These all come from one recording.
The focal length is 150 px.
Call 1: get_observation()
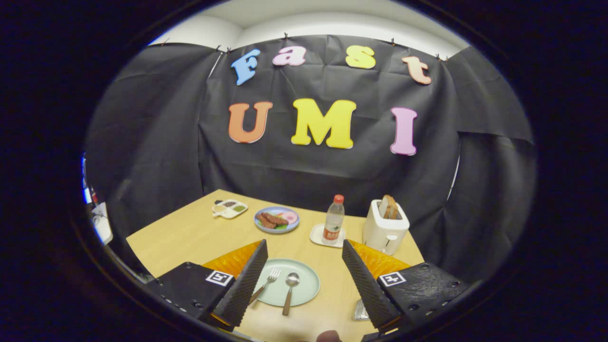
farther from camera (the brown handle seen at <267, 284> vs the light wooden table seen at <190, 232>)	the light wooden table
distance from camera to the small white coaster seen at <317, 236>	566 mm
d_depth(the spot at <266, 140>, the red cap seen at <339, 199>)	404 mm
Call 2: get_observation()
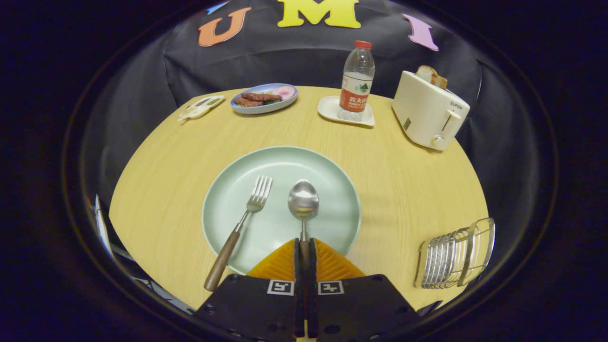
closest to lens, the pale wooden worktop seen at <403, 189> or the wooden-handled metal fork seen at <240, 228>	the wooden-handled metal fork
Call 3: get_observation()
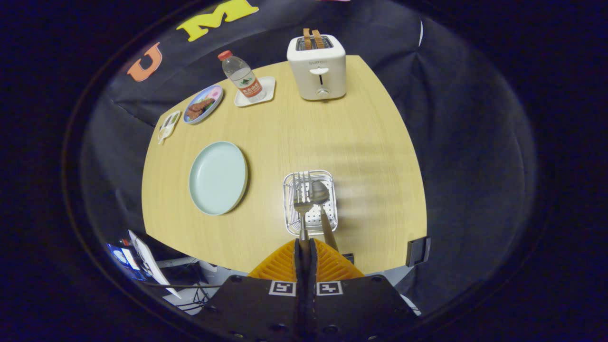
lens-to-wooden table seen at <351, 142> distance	330 mm
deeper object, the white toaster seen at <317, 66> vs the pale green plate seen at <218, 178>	the pale green plate
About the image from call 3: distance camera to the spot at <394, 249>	248 mm
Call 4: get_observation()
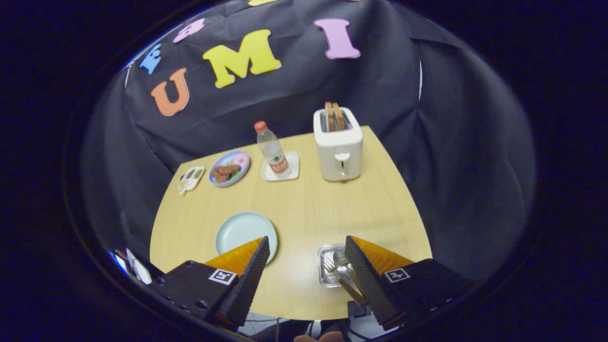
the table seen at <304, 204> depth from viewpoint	438 mm
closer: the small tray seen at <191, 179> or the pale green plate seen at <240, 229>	the pale green plate
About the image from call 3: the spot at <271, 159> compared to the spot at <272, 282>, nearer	the spot at <272, 282>
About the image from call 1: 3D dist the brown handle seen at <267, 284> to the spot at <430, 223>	993 mm
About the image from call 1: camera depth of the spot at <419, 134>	677 mm
